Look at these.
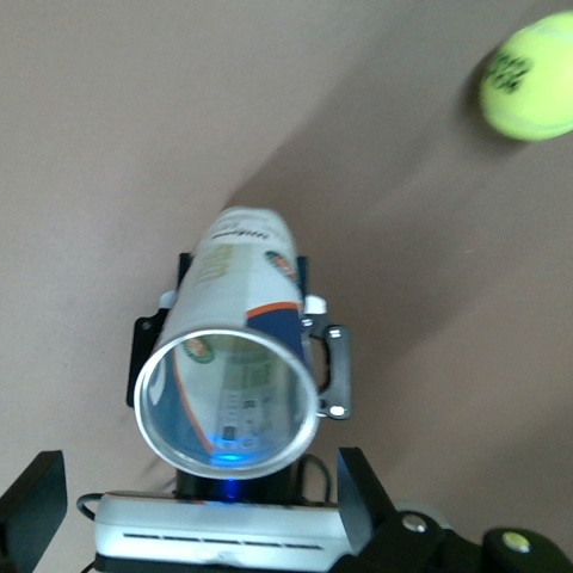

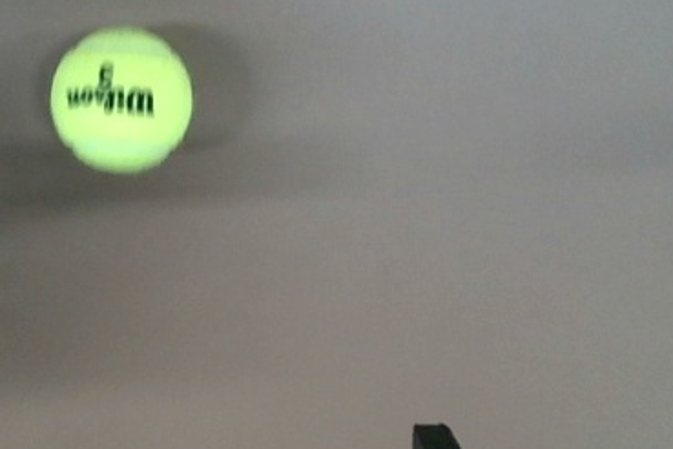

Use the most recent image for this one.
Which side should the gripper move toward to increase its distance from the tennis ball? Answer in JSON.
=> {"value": "right"}
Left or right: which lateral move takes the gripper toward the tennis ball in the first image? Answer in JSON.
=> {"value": "right"}
